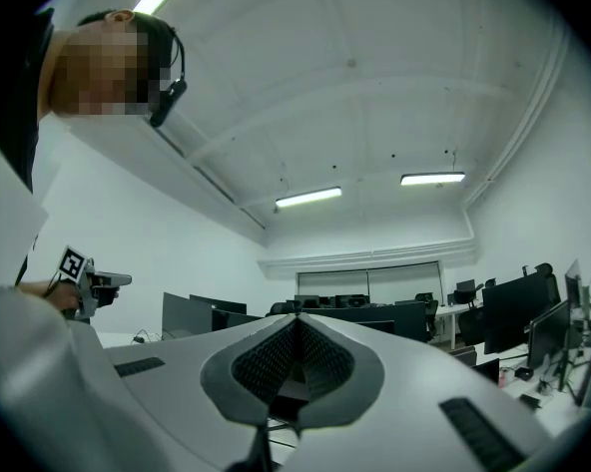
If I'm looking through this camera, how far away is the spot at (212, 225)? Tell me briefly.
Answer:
9.0 ft, roughly.
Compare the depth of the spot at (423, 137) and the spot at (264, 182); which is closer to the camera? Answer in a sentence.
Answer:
The spot at (423, 137) is in front.
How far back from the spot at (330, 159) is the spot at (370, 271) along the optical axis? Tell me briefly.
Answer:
3.2 ft farther.
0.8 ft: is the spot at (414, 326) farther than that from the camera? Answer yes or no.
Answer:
yes
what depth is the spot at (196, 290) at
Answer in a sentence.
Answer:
The spot at (196, 290) sits about 6.9 ft away.
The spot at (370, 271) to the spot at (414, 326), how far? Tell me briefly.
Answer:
Estimated: 10.6 ft.
